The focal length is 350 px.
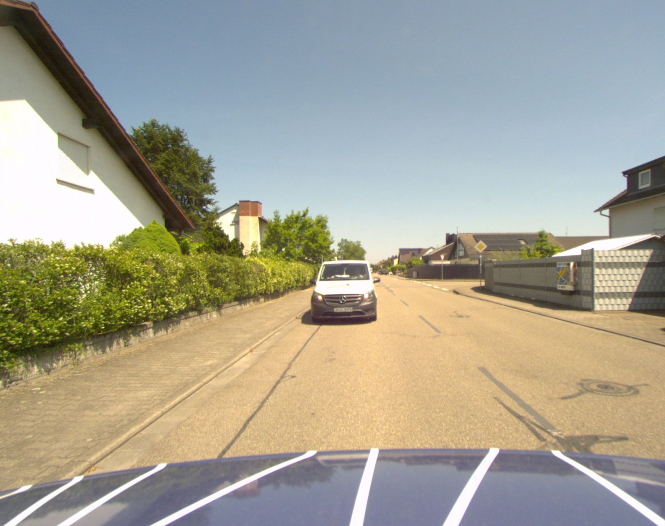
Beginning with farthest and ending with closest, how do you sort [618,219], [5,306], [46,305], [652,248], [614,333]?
[618,219] → [652,248] → [614,333] → [46,305] → [5,306]

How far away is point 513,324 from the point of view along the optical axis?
9820mm

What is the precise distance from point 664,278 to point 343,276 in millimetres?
10720

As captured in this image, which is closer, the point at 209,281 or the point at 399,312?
the point at 209,281

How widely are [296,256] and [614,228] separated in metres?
23.9

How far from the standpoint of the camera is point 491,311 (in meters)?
13.0

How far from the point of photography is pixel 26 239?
9.91m

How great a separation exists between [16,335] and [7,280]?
766 millimetres

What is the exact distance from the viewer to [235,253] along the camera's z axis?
19.2 meters

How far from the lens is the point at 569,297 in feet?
38.8

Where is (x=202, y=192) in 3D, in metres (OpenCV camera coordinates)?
(-9.86, -5.48, 29.39)

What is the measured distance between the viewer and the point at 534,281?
49.4 ft

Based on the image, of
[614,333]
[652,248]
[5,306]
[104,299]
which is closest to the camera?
[5,306]

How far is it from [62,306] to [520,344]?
26.9 feet

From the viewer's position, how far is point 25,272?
587 centimetres

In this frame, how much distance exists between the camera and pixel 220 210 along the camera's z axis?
36.4 metres

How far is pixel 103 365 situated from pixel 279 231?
2326 cm

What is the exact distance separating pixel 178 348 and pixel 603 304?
40.8ft

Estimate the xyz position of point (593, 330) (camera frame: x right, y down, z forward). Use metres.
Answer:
(6.86, 1.77, 8.46)

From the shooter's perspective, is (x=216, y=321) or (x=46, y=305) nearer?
(x=46, y=305)

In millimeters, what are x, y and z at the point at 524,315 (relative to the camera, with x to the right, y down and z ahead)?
(6900, 1878, 11831)

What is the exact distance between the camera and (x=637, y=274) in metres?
10.5

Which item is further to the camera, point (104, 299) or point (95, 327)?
point (104, 299)
